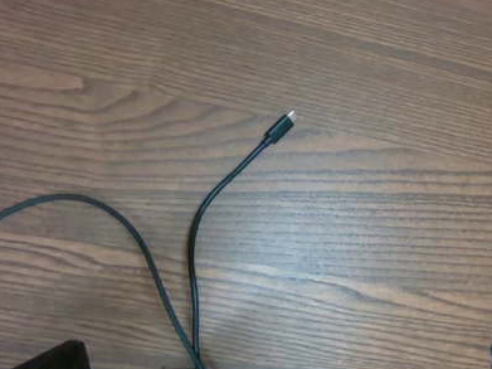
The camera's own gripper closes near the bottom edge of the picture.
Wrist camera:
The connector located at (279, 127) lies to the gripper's left.
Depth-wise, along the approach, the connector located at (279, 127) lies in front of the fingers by 26.2 centimeters.
